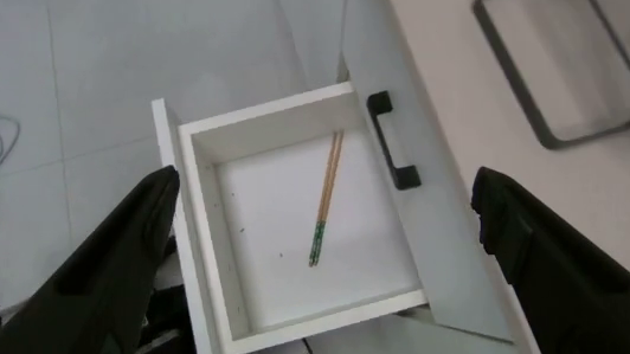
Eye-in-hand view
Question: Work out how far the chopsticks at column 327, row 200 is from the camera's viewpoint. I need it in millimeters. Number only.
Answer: 668

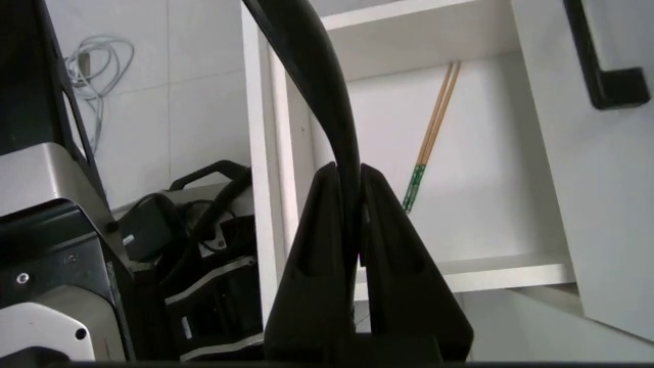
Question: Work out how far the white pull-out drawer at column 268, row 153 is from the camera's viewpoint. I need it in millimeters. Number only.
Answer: 348

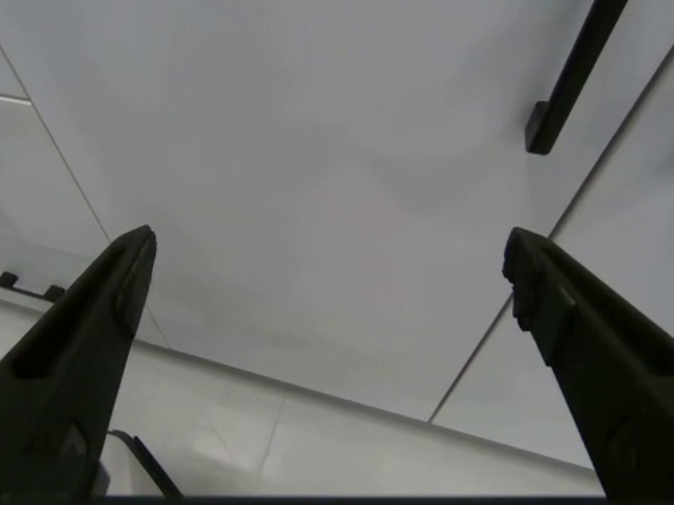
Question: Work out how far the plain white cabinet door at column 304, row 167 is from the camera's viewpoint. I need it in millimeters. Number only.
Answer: 321

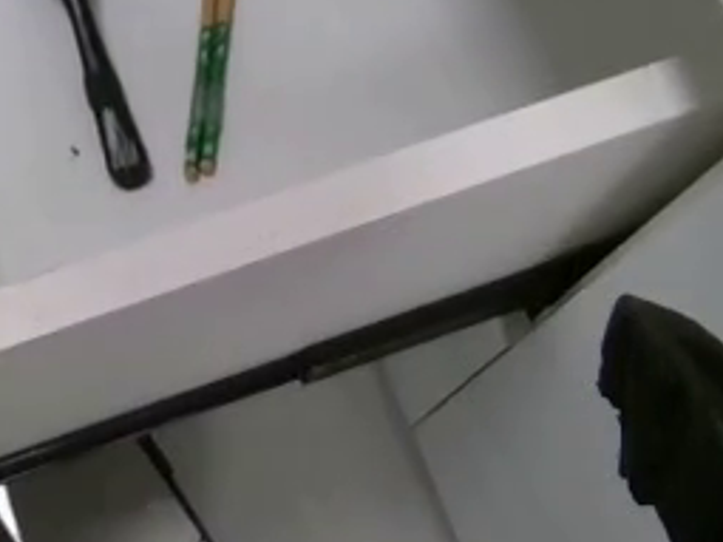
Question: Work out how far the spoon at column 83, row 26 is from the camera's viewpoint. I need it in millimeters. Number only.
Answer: 419

